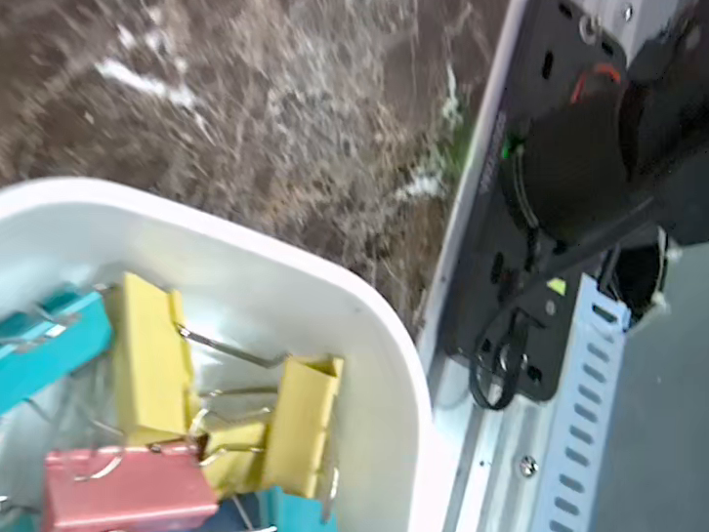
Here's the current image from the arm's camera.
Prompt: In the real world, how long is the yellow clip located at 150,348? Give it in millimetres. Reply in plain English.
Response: End to end, the yellow clip located at 150,348 spans about 50 millimetres.

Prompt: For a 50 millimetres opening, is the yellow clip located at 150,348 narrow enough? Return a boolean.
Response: true

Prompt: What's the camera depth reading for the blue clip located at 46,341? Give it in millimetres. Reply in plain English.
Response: The depth at the blue clip located at 46,341 is 205 millimetres.

